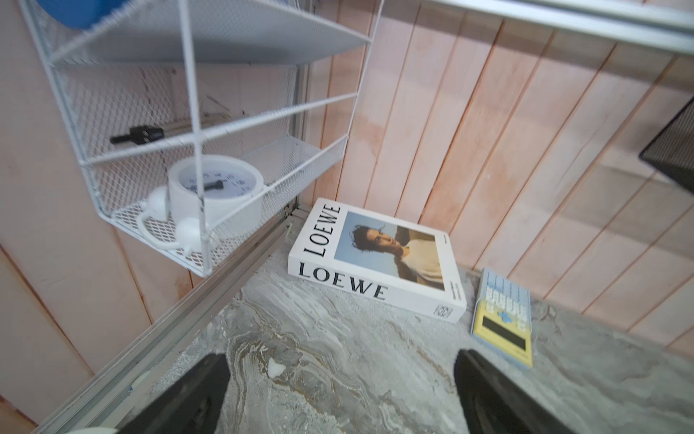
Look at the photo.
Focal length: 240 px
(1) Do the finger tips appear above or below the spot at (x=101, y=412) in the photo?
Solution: The finger tips appear above the spot at (x=101, y=412) in the photo.
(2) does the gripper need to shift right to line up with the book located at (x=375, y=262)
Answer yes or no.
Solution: Yes.
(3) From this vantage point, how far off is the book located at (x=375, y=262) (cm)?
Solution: The camera is separated from the book located at (x=375, y=262) by 36.7 cm.
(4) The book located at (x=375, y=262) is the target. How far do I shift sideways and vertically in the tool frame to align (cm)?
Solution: To line the gripper up with the book located at (x=375, y=262) in its own frame, it should move 5.2 cm to the right and 12.9 cm down.
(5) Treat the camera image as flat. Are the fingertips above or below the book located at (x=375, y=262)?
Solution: The fingertips appear below the book located at (x=375, y=262) in the camera image.
